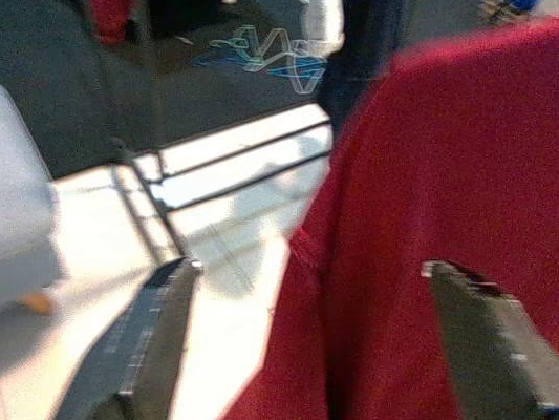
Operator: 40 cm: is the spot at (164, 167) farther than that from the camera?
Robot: yes
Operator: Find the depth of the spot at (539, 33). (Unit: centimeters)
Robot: 9.4 cm or so.
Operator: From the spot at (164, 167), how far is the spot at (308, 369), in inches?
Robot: Just about 29.7 in.
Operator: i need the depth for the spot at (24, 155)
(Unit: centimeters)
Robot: Roughly 79.7 cm from the viewpoint.
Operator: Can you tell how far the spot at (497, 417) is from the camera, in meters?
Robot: It's roughly 0.075 m from the lens.
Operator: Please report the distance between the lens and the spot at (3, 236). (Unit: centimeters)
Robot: 67.4 cm or so.
